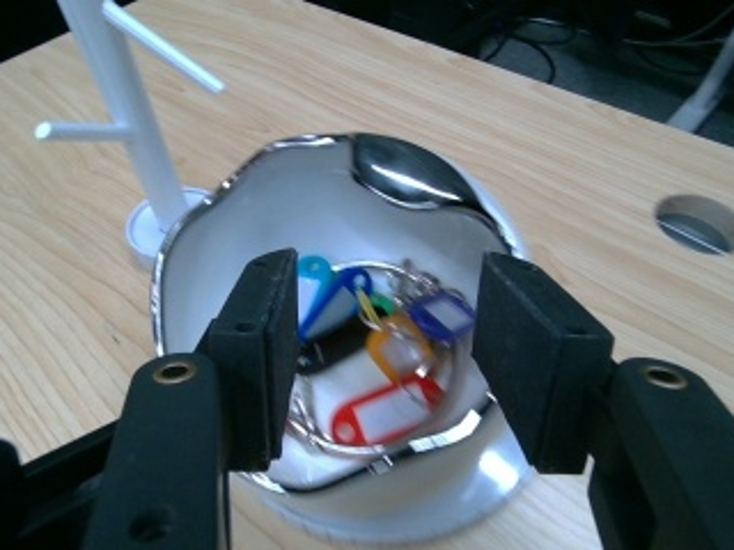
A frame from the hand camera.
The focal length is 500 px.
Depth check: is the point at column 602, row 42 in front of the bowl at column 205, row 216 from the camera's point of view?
No.

